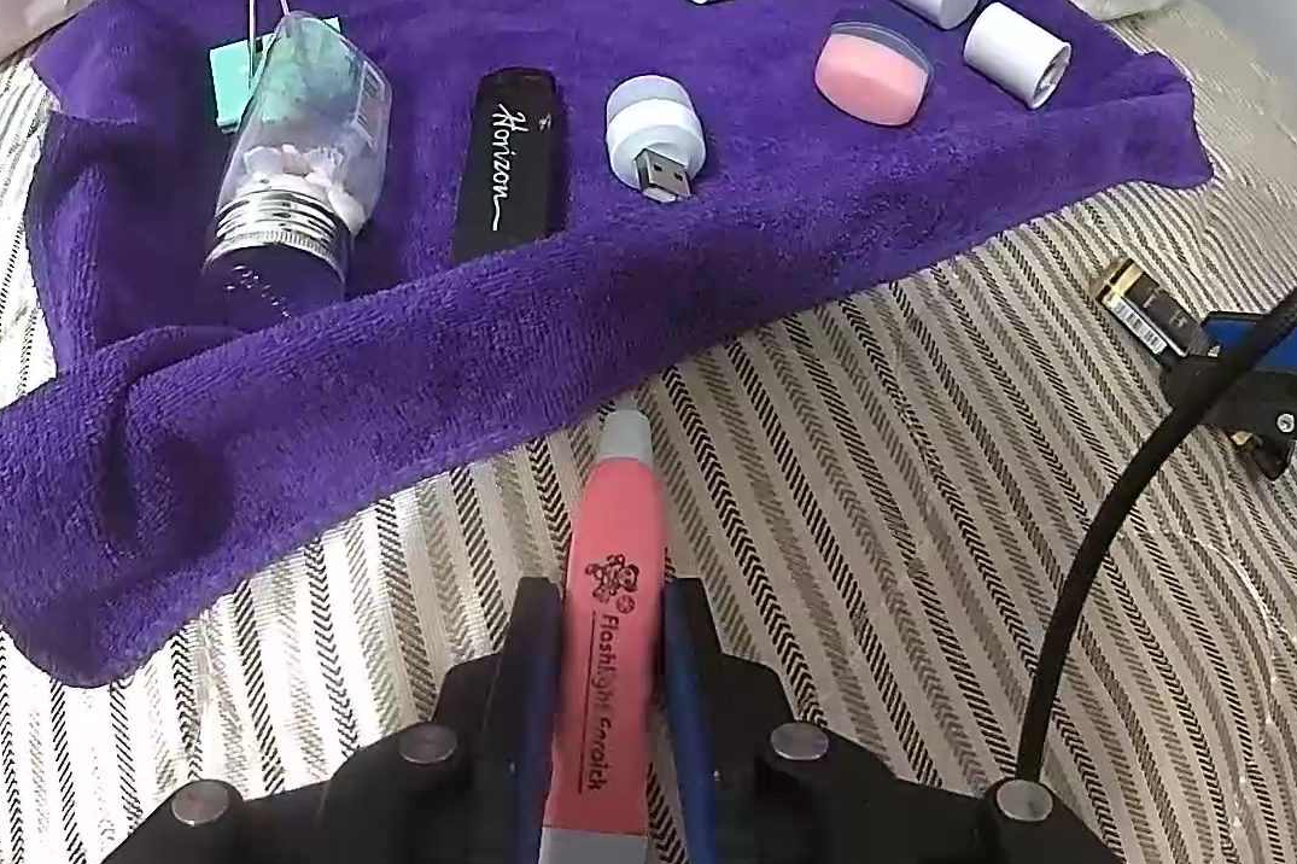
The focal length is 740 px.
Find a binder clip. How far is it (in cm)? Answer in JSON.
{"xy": [246, 58], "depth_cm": 18.2}
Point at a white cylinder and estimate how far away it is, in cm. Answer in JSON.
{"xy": [1018, 54], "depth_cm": 20.6}
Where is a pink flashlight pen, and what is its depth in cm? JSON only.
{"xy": [608, 661], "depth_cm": 11.0}
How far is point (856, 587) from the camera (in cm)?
13.3
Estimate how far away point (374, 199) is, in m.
0.166
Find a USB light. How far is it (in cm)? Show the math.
Position in the image: (653, 136)
Edges: (603, 138), (703, 138)
Apparent size = 703 - 603 = 100 px
Actual size ≈ 2.4 cm
Depth = focal length · actual size / apparent size = 740 · 2.4 / 100 = 17.8 cm
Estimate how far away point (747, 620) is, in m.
0.129
